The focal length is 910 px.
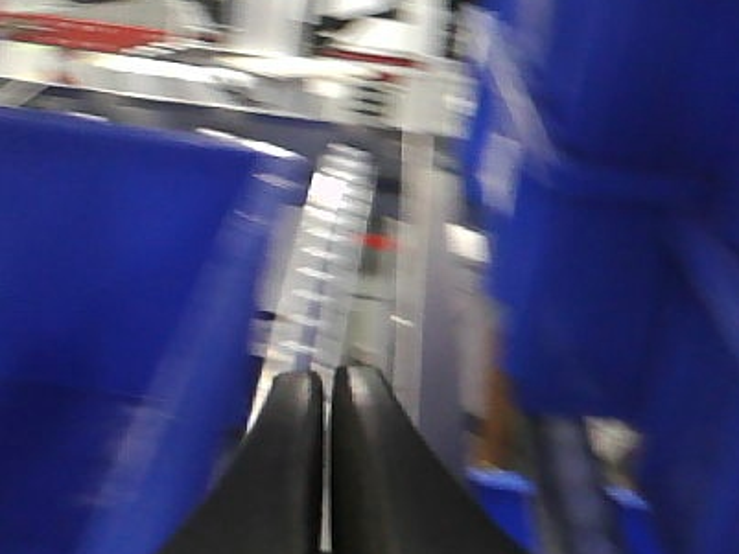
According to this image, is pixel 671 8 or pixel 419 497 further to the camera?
pixel 671 8

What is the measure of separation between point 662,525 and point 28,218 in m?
0.391

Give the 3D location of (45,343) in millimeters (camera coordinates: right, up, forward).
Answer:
(-194, -40, 544)

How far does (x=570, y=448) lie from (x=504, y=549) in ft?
1.747

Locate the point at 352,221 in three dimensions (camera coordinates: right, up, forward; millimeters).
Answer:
(-16, 53, 868)

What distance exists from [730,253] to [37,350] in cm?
39.0

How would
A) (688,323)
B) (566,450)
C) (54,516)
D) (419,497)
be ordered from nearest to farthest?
(419,497) → (54,516) → (688,323) → (566,450)

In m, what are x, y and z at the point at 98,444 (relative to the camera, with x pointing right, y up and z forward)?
(-0.151, -0.093, 0.512)

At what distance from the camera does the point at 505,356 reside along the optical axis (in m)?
0.602

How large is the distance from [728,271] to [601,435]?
18.9 centimetres

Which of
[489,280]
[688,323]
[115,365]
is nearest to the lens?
[688,323]

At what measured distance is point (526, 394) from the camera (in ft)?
1.933

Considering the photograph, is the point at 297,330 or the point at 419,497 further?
the point at 297,330

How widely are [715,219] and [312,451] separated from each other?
0.436 metres

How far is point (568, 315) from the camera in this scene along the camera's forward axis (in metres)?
0.558

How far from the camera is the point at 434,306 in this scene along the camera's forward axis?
0.665 metres

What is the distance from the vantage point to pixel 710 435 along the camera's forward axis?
0.469m

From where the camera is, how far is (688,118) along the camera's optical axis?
0.506 metres

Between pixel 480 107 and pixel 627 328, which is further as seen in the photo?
pixel 480 107

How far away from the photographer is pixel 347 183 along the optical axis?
0.929m

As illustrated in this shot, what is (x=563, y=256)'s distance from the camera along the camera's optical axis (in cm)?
54.1

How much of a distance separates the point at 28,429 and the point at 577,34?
0.389 meters

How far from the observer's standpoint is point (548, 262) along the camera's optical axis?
546 millimetres
